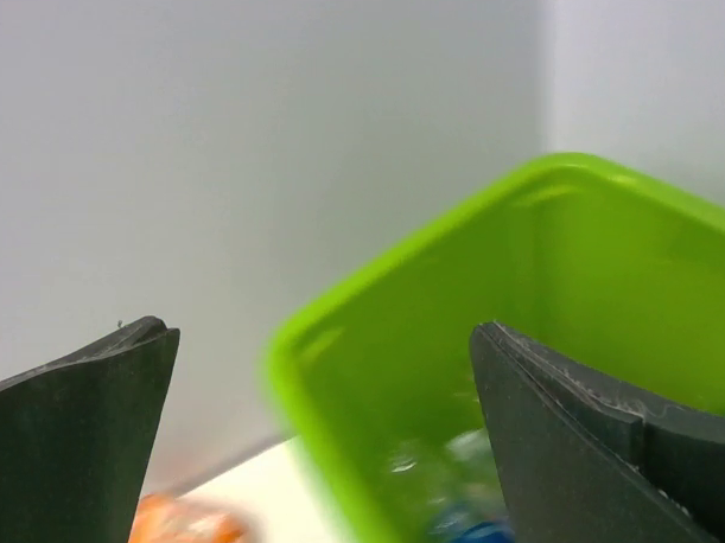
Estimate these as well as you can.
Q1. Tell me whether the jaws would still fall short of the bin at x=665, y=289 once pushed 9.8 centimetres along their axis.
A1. yes

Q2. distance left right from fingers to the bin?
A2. right by 23.9 centimetres

